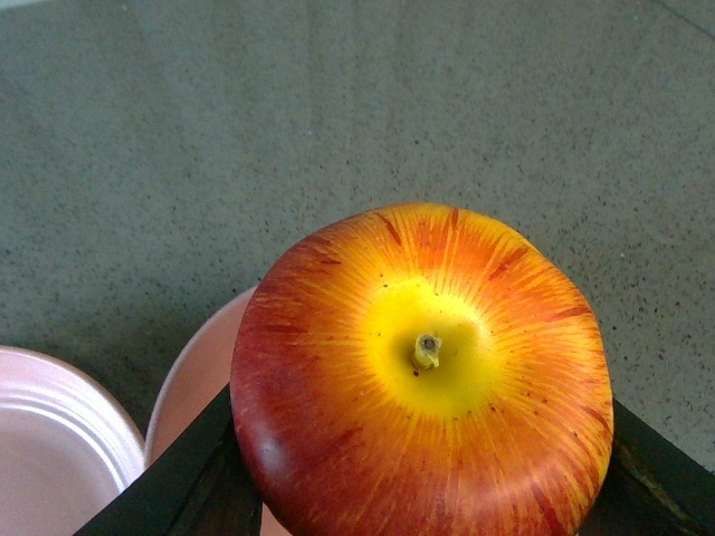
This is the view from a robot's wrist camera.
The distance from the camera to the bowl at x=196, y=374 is 0.16 metres.
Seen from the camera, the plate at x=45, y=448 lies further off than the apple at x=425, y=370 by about 0.11 metres.
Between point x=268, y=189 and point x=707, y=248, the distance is 0.27 metres.
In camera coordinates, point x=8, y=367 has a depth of 0.18 metres.
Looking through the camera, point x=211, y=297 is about 0.23 metres away.
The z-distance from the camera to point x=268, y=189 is 0.28 metres.
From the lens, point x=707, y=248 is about 0.26 metres away.
